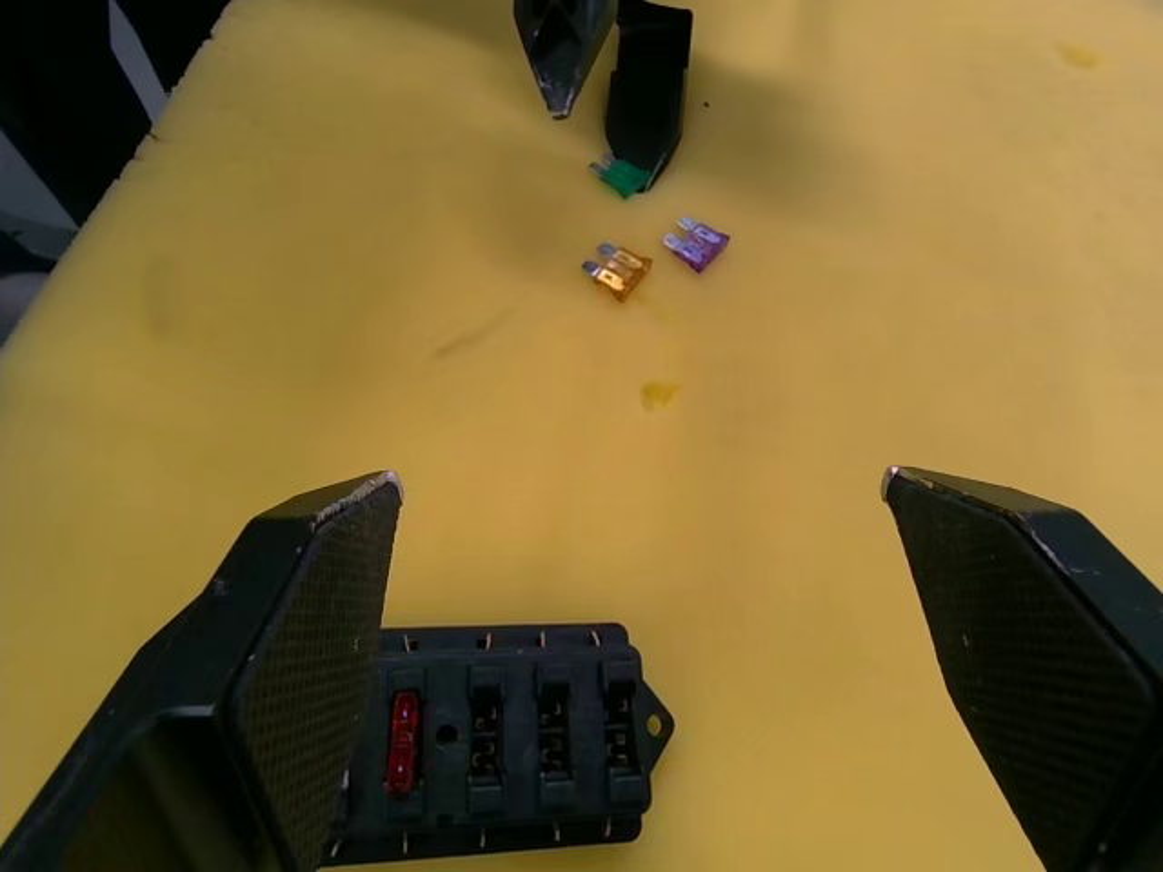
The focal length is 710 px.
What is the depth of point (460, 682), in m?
0.154
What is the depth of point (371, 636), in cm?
9.1
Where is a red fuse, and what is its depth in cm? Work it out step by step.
Pixel: (402, 742)
Opposite edges: (400, 795), (407, 692)
Span in pixels = sqrt((407 - 400)^2 + (795 - 692)^2) = 103 px
Actual span: about 2.0 cm
Depth = focal length * actual span / span in pixels = 710 * 2.0 / 103 = 13.8 cm
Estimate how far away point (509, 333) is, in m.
0.218
